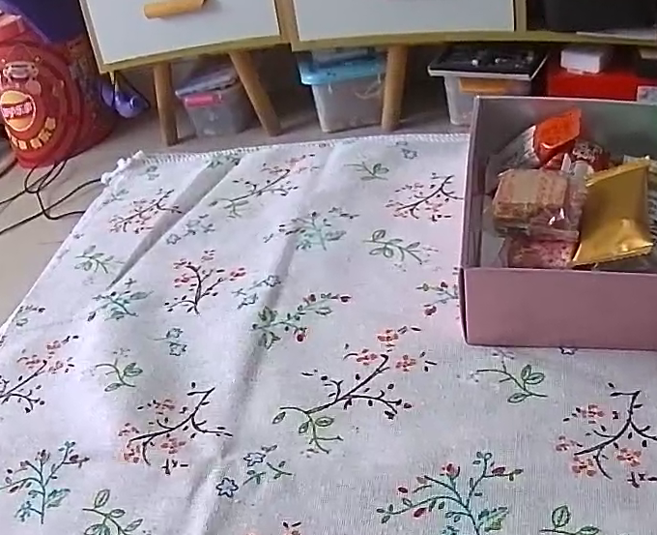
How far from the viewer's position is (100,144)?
151.3cm

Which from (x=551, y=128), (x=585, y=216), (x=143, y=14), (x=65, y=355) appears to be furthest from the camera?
(x=143, y=14)

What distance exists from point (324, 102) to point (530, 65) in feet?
1.248

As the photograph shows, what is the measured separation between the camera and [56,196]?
1.373 meters

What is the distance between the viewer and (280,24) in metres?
1.213

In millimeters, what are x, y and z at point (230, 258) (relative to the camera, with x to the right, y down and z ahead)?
(-60, -6, 442)

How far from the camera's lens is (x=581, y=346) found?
329 mm

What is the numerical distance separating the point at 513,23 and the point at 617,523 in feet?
3.343

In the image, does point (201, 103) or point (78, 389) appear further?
point (201, 103)

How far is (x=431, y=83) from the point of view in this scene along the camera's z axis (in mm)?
1308

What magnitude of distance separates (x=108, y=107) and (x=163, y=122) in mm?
184

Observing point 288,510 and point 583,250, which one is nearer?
point 288,510

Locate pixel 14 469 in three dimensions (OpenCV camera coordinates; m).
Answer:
(-0.162, 0.093, 0.332)

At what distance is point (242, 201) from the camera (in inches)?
19.68

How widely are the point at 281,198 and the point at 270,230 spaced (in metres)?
0.039

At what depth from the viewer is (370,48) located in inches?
49.79

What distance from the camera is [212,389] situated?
13.87 inches

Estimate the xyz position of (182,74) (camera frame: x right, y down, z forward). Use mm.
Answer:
(-295, -387, 1380)

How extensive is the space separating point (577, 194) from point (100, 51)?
1.181 m

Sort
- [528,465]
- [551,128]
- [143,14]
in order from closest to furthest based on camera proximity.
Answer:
[528,465] → [551,128] → [143,14]

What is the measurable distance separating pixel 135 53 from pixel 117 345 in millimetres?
1050

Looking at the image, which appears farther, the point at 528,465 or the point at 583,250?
the point at 583,250

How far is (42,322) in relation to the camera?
1.402 feet
